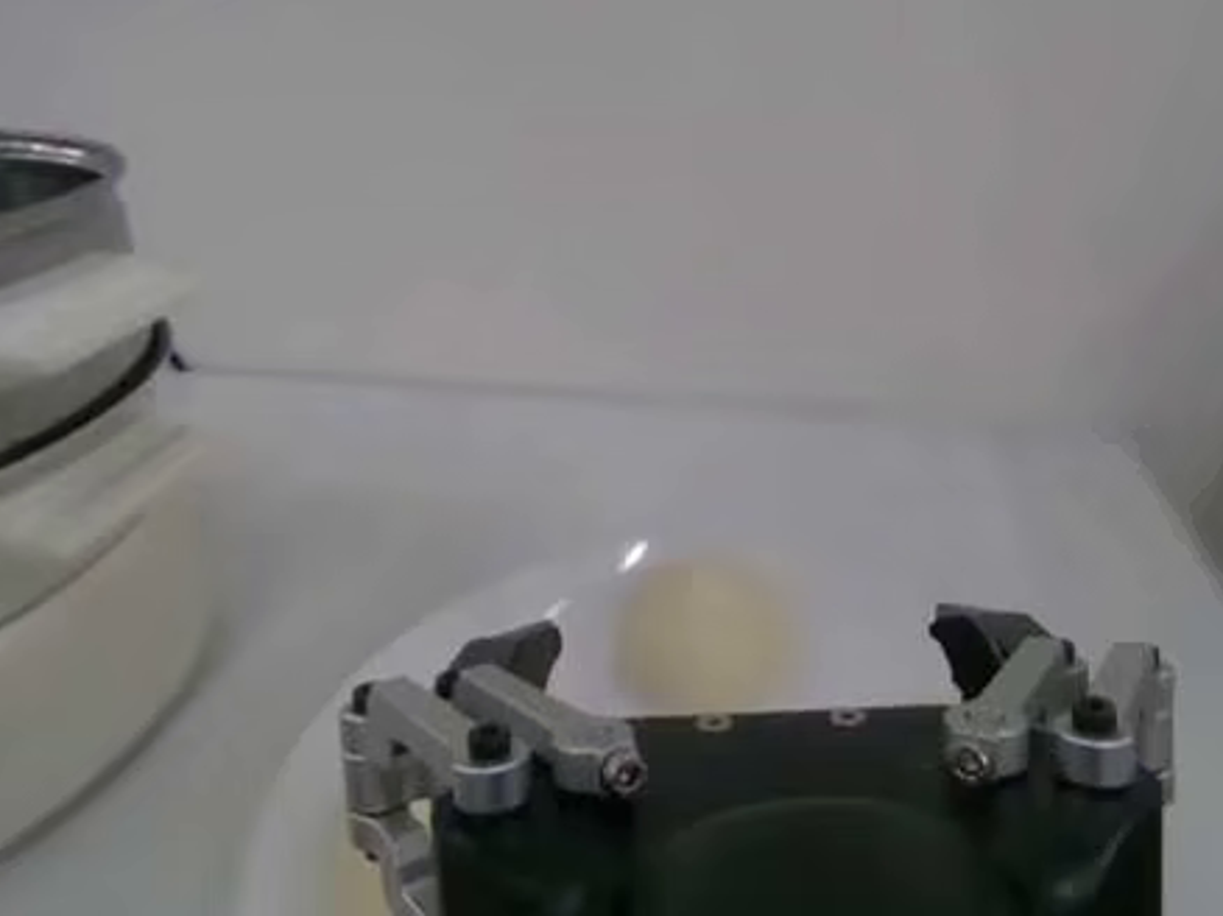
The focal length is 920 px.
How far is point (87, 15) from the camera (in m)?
0.611
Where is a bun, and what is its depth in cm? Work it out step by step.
Pixel: (707, 629)
Opposite edges: (615, 635), (794, 635)
Apparent size = 794 - 615 = 179 px
True size ≈ 8.2 cm
Distance from the camera = focal length × true size / apparent size = 920 × 8.2 / 179 = 42.1 cm
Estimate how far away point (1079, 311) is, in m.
0.609
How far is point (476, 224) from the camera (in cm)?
63.5
